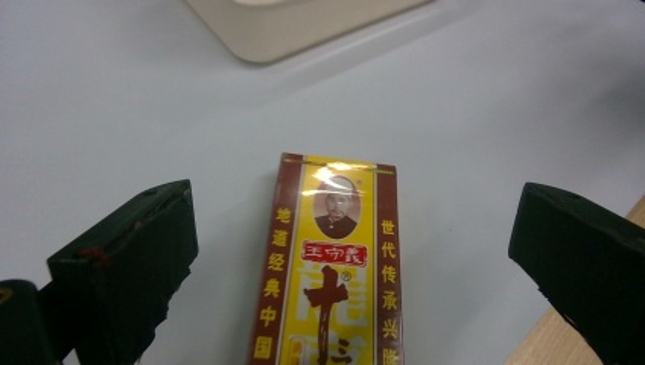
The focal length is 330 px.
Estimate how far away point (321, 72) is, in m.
0.236
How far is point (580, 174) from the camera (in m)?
0.211
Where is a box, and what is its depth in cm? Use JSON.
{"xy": [327, 314], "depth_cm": 12.9}
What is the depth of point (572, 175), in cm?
21.0
